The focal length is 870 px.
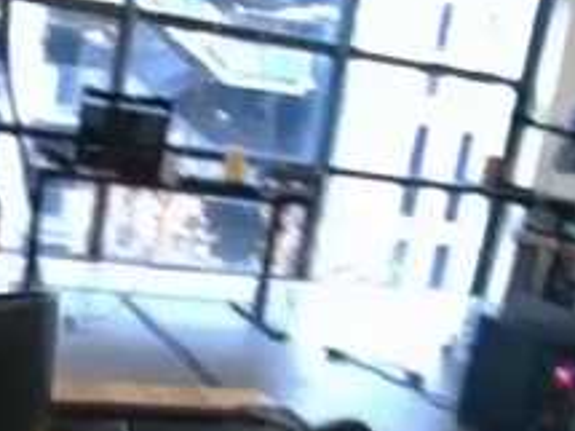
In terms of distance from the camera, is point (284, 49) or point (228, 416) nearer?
point (228, 416)

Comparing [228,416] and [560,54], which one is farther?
[560,54]

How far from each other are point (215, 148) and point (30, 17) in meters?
1.233

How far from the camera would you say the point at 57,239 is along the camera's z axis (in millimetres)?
4638

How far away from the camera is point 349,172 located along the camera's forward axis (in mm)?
5212

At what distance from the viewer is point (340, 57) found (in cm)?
512.9

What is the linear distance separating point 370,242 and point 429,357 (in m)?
1.042

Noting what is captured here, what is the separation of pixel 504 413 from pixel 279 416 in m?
3.037

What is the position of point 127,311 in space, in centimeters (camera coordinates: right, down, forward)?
(-83.9, 49.7, 446.4)

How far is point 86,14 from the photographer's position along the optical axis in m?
4.681

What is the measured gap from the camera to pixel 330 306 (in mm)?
4976

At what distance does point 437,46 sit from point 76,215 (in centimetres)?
224.3

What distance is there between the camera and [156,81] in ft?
15.863

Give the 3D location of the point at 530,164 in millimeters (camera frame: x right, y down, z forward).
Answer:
(1256, -254, 5042)

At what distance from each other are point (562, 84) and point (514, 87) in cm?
38.4

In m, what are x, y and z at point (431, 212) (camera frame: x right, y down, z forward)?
(0.803, -0.003, 5.358)

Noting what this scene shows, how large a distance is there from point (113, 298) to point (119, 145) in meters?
0.855

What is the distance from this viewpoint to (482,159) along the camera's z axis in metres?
5.402

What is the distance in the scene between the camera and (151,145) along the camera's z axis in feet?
14.251

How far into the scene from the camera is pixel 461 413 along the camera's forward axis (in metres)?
3.880
